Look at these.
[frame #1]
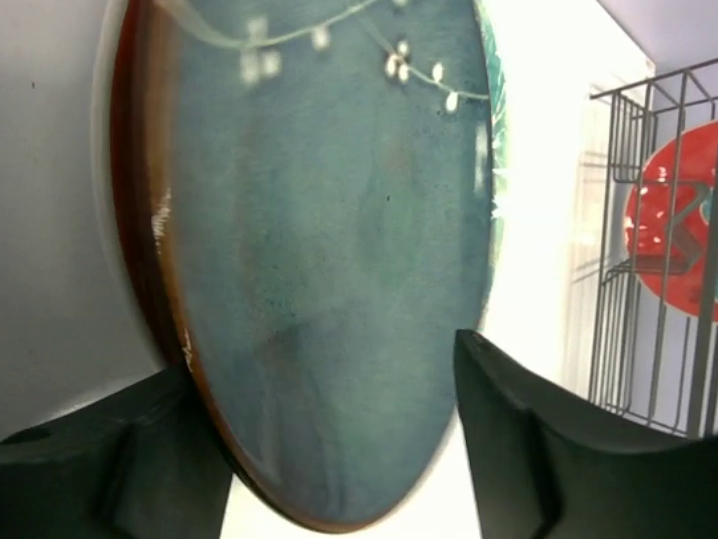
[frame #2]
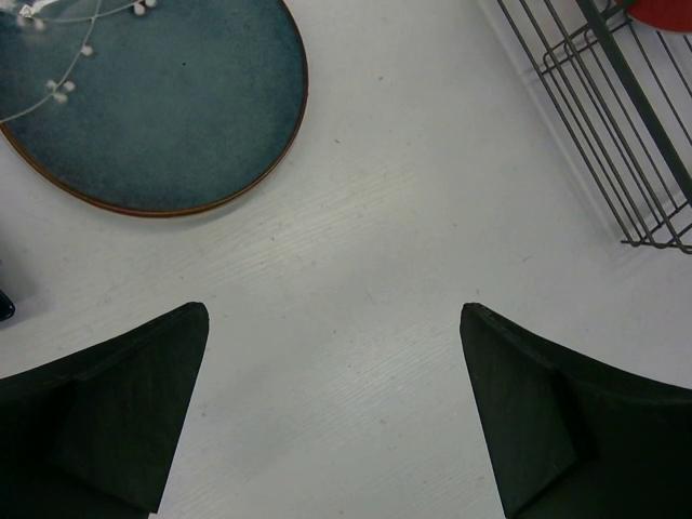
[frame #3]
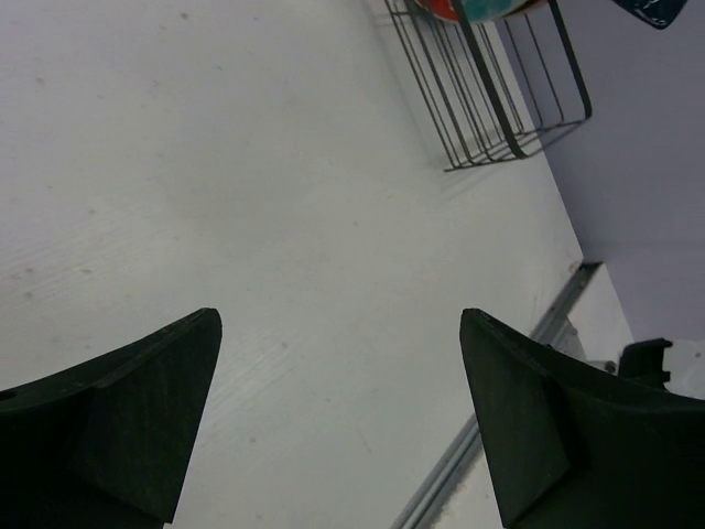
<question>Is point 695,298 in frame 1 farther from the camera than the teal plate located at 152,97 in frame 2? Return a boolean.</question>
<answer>True</answer>
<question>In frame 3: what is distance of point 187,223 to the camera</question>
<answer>32.6 centimeters.</answer>
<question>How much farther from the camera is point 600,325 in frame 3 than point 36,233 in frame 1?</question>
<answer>61.7 centimeters.</answer>
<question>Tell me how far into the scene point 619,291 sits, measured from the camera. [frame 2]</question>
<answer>43.0 centimeters.</answer>
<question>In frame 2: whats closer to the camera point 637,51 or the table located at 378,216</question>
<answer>The table located at 378,216.</answer>
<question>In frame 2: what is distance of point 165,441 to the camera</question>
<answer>11.7 centimeters.</answer>
